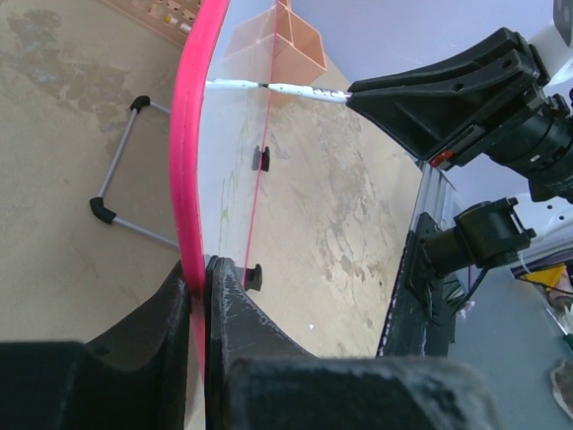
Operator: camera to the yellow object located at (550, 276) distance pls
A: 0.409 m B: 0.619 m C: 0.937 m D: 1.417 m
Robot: C: 0.937 m
